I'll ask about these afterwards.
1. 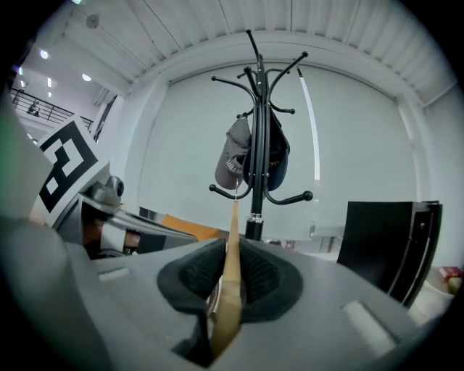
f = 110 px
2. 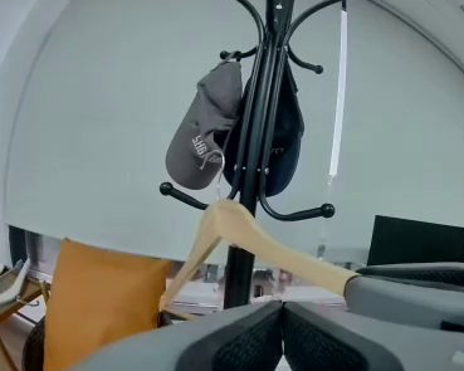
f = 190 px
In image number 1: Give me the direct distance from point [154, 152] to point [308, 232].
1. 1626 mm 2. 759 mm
1. 1626 mm
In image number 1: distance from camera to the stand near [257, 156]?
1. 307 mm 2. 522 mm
1. 307 mm
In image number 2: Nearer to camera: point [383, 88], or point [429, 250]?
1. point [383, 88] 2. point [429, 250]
2. point [429, 250]
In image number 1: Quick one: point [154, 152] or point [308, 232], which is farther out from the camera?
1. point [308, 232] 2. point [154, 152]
2. point [154, 152]
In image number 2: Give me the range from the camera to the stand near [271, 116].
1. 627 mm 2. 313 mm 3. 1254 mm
2. 313 mm
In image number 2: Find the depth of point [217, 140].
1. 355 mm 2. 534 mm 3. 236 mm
1. 355 mm
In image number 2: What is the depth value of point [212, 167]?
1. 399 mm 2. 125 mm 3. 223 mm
1. 399 mm
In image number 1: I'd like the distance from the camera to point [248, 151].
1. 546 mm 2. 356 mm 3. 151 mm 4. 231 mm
2. 356 mm
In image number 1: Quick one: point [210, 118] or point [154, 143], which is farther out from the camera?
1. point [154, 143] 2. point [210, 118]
1. point [154, 143]
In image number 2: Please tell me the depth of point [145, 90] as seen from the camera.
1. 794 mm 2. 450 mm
1. 794 mm
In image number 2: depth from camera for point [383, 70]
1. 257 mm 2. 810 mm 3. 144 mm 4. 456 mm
2. 810 mm
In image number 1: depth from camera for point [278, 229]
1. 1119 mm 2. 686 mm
2. 686 mm
